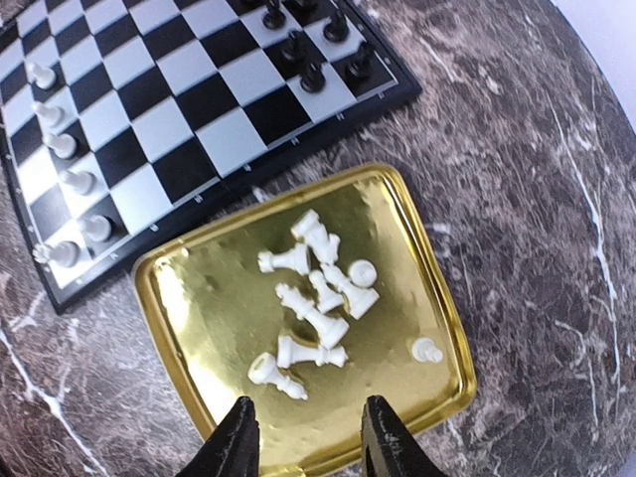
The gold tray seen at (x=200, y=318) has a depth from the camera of 20 cm.
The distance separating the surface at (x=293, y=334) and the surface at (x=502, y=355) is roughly 15 cm.
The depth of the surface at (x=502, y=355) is 21 cm.
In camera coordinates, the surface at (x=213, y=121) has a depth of 19 cm.
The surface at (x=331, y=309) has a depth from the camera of 20 cm.
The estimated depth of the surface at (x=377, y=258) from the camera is 21 cm.
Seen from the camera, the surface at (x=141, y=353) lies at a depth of 19 cm.
